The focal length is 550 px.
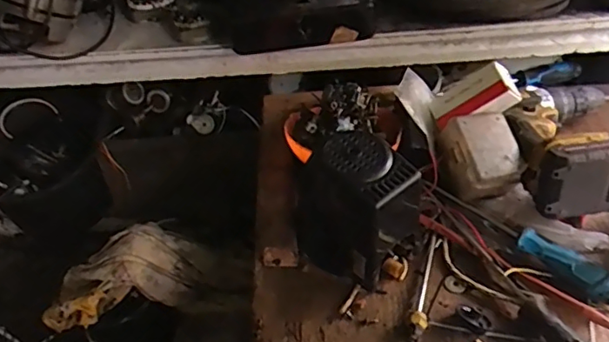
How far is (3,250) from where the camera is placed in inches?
39.96

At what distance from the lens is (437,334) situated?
1.785 ft

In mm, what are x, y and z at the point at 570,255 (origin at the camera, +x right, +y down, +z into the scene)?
(272, 87, 576)

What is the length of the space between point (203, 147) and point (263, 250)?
403 mm

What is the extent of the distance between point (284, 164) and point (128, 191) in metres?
0.428

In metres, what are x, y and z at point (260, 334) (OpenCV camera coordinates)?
(-0.045, 0.166, 0.553)

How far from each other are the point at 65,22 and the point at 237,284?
458mm

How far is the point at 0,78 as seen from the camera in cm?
80.9

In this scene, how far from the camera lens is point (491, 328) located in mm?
541

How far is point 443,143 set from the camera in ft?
2.174

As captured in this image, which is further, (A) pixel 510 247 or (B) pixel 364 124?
(B) pixel 364 124

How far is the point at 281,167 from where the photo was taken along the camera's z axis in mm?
672

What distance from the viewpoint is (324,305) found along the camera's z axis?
0.577 m

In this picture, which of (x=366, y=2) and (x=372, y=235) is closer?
(x=372, y=235)

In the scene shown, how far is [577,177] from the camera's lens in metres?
0.569

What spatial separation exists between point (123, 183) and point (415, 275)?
58.3 cm

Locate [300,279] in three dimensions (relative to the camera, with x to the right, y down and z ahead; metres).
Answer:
(-0.005, 0.120, 0.605)

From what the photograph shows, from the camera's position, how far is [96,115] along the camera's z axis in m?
0.997

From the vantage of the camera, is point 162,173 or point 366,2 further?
point 162,173

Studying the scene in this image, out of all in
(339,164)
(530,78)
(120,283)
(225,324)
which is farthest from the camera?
(530,78)

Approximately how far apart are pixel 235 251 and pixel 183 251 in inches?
7.49

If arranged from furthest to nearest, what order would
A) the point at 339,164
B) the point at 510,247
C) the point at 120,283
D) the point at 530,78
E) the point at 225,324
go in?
the point at 530,78 → the point at 225,324 → the point at 120,283 → the point at 510,247 → the point at 339,164

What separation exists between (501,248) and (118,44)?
0.607 m
